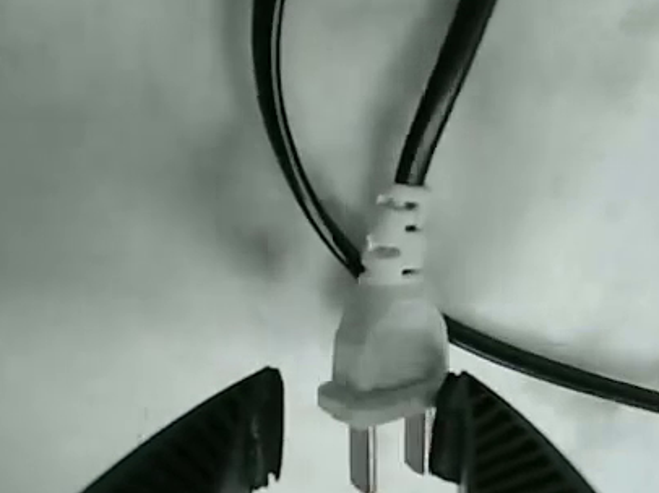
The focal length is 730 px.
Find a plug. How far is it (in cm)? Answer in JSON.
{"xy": [390, 339], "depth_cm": 12.2}
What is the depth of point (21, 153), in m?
0.125
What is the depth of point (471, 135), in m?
0.123
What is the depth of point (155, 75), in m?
0.120
